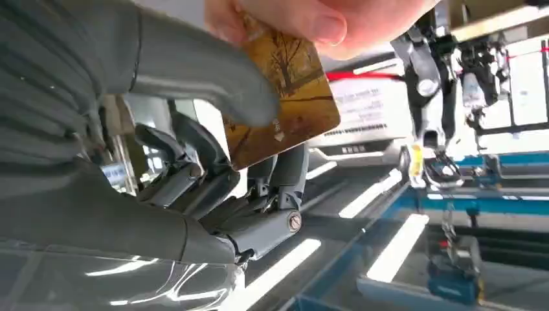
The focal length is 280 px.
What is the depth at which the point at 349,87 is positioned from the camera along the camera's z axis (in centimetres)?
759.8

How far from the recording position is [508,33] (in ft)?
11.091

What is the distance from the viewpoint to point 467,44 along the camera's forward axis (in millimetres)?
3578

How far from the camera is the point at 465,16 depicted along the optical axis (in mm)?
1875

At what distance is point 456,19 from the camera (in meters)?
1.887

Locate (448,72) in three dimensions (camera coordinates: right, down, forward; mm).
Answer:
(1006, -493, 1602)

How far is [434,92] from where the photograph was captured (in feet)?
4.791

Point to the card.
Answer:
(285, 97)

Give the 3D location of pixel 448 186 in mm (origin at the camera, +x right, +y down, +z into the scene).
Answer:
(1076, 177, 1723)

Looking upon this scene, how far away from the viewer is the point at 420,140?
5.096ft

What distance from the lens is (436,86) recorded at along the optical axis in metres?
1.448
